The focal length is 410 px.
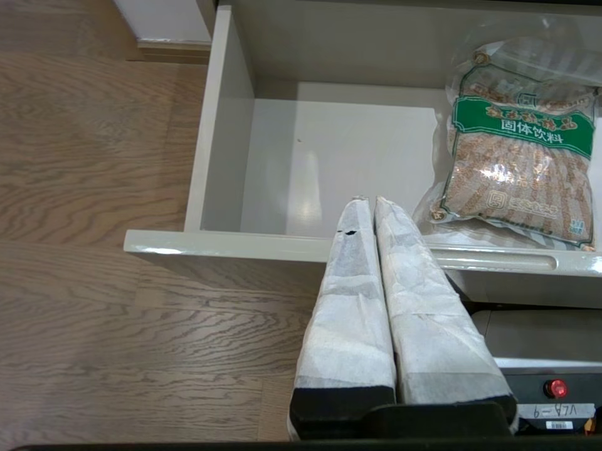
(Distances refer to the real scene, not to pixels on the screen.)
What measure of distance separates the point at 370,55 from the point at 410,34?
64 millimetres

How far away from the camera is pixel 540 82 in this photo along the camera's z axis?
51.8 centimetres

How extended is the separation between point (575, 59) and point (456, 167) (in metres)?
0.20

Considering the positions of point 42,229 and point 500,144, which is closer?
point 500,144

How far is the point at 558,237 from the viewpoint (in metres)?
0.50

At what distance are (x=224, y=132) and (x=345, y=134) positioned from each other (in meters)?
0.18

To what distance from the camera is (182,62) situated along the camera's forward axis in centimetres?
110.7

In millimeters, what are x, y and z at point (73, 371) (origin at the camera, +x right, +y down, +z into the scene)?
(-502, 325, 930)

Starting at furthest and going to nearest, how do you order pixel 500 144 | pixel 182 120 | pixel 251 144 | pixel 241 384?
1. pixel 182 120
2. pixel 241 384
3. pixel 251 144
4. pixel 500 144

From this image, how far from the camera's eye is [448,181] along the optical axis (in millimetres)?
529

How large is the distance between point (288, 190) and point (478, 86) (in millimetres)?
308

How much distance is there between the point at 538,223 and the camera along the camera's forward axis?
0.50 metres

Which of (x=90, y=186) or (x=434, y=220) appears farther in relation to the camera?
(x=90, y=186)

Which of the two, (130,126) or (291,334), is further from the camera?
(130,126)

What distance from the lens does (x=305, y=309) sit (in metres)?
0.92

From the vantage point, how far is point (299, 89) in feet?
2.01

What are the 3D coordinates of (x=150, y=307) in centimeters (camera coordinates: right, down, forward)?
(-33.9, 18.7, 94.6)

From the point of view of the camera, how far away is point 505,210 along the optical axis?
503 mm

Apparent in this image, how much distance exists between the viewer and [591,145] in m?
0.52

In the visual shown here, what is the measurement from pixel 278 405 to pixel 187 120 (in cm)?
72.6

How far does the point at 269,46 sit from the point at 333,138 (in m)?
0.15

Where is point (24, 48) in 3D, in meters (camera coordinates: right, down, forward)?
(-0.739, -0.475, 1.141)

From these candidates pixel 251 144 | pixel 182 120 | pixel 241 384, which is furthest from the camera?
pixel 182 120
